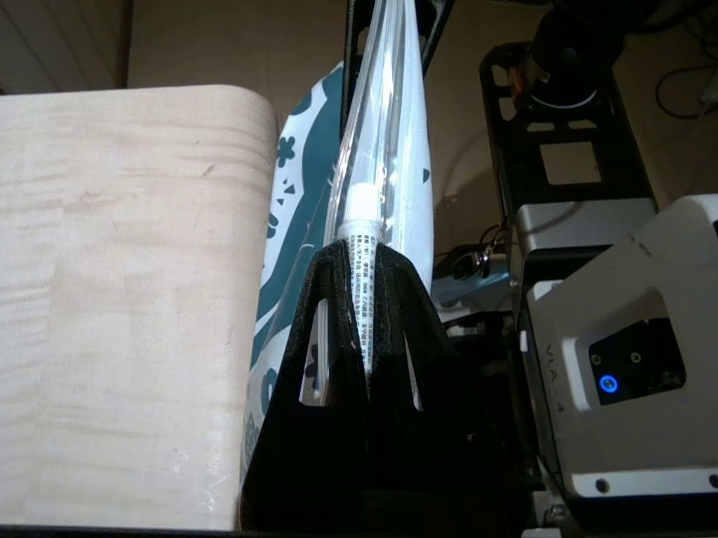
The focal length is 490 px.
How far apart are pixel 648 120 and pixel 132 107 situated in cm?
136.8

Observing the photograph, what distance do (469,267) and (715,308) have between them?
37.9 centimetres

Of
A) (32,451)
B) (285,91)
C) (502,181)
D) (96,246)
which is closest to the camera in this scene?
(32,451)

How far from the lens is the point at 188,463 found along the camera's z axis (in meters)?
0.237

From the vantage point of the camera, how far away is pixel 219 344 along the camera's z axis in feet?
0.855

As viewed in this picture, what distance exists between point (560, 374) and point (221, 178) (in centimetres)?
33.5

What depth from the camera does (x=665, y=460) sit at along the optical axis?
31.0cm

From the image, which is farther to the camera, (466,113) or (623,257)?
(466,113)

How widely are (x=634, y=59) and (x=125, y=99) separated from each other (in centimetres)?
146.7

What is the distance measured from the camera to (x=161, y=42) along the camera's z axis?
126.8 cm

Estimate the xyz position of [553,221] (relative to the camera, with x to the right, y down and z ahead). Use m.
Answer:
(0.195, -0.048, 0.510)

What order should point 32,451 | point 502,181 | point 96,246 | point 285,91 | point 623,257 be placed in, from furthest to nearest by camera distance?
point 285,91, point 502,181, point 623,257, point 96,246, point 32,451

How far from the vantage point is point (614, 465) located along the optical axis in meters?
0.367

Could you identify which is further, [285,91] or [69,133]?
[285,91]

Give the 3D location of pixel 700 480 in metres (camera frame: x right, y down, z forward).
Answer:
(0.285, 0.178, 0.430)

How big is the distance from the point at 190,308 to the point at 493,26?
1.401m

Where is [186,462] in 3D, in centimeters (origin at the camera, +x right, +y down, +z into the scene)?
(-8.7, 9.7, 23.7)

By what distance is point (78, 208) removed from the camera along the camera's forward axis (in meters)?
0.281

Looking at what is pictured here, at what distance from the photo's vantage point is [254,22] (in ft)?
4.335

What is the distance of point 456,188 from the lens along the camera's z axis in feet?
3.867

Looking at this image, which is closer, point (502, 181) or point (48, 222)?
point (48, 222)

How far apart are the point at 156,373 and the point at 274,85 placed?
1.146m

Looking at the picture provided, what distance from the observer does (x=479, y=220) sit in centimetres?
115.4
